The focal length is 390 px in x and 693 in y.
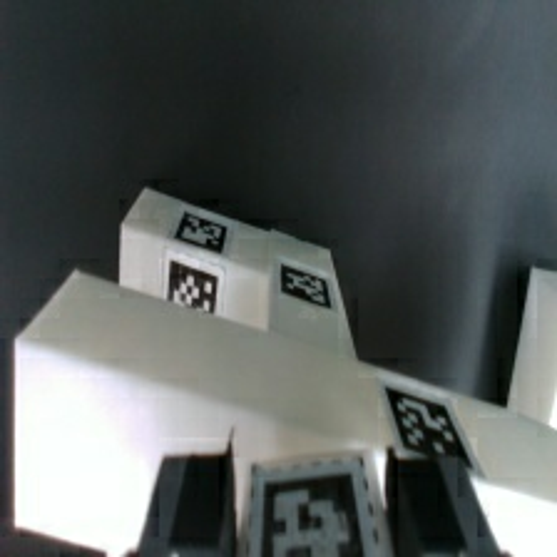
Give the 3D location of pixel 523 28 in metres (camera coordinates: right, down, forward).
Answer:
(0.107, -0.062, 0.175)

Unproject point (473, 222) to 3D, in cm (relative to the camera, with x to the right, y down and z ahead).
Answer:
(9.2, -1.4, 19.0)

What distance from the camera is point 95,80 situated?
6.93 inches

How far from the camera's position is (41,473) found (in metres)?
0.098

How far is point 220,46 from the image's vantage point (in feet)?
0.572

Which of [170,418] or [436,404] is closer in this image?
[170,418]

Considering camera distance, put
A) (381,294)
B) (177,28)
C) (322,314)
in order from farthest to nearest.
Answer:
(381,294) > (177,28) > (322,314)

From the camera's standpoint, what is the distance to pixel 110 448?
0.097 meters

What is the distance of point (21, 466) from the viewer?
97mm

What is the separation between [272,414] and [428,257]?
12.3 cm

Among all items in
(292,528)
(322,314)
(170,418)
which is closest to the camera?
(292,528)

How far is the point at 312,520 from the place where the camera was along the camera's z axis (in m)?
0.077

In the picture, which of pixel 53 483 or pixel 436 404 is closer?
pixel 53 483

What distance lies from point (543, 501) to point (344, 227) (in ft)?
0.343

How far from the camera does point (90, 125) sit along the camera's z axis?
17.9 centimetres

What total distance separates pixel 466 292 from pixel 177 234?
14.0 cm

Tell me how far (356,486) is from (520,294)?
0.512 ft

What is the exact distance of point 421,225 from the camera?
0.190 metres

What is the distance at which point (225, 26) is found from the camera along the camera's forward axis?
0.567 feet

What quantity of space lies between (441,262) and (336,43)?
79mm

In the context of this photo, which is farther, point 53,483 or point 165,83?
point 165,83

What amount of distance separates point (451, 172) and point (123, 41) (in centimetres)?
15.3

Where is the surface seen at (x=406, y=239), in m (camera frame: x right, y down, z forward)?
(0.060, -0.009, 0.191)
